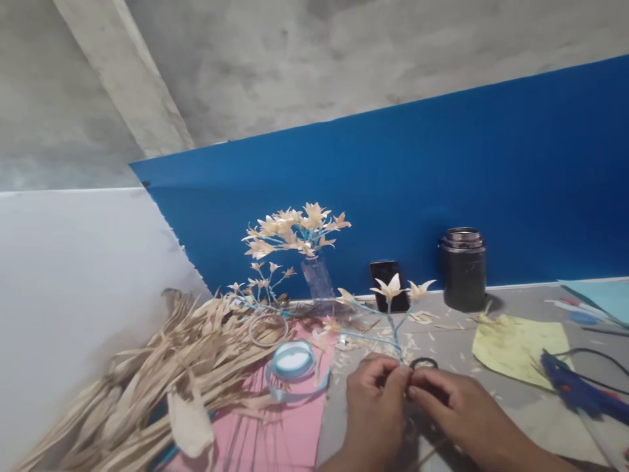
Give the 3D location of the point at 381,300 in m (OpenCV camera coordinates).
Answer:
(0.169, 0.214, 0.511)

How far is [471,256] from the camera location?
0.404 meters

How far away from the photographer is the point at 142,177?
1.735ft

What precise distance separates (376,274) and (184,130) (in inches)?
99.24

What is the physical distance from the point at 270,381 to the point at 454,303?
0.442 metres

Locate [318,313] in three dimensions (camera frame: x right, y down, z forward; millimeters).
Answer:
(13, 278, 559)

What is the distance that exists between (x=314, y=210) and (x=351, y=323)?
0.371 m

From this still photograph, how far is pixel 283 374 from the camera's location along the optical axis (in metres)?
0.387

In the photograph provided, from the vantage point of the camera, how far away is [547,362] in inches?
11.93

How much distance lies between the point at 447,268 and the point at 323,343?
352 millimetres

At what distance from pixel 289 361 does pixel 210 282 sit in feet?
1.323

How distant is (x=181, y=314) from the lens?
52.1 cm

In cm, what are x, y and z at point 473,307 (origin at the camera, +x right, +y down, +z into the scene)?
(36.9, 22.1, 45.7)

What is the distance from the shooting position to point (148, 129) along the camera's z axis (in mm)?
2076

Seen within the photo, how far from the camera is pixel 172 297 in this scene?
534 mm

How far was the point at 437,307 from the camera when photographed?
0.493 m

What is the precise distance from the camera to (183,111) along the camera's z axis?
2148 mm

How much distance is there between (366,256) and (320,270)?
12.8 centimetres
